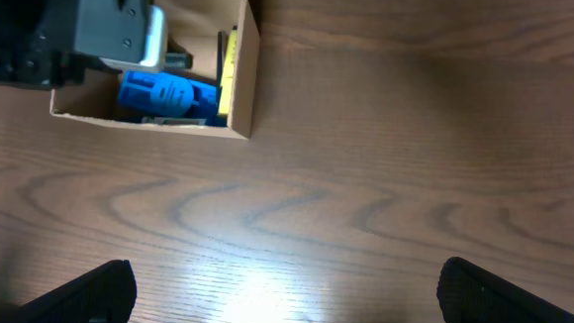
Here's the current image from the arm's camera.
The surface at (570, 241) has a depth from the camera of 37.8 cm.
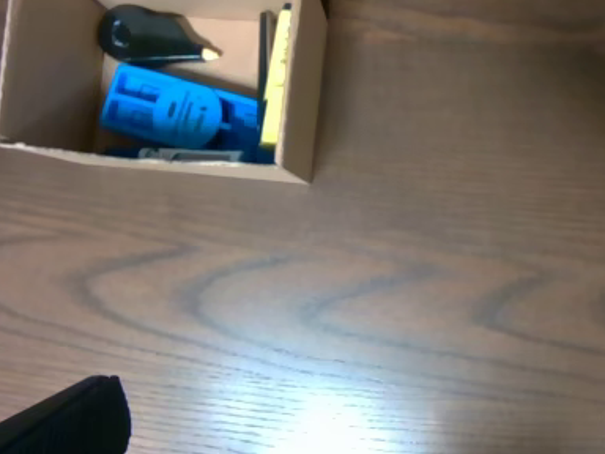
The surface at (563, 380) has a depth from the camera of 36.8 cm.
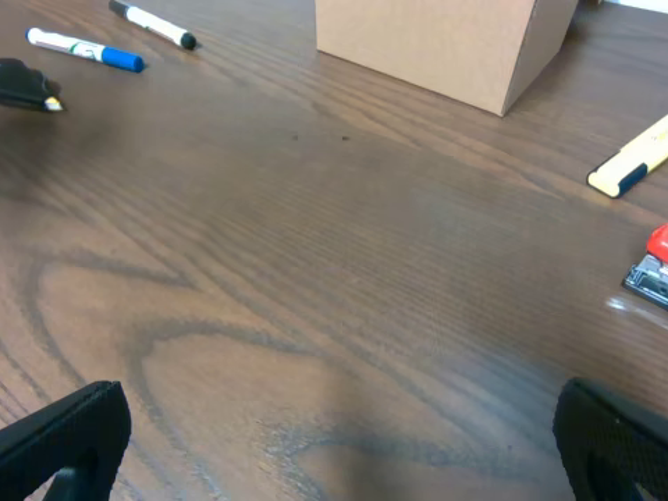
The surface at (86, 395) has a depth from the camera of 8.7 cm.
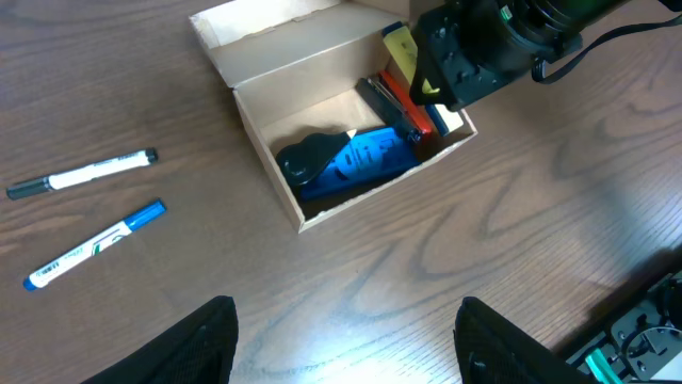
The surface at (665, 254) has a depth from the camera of 45.5 cm.
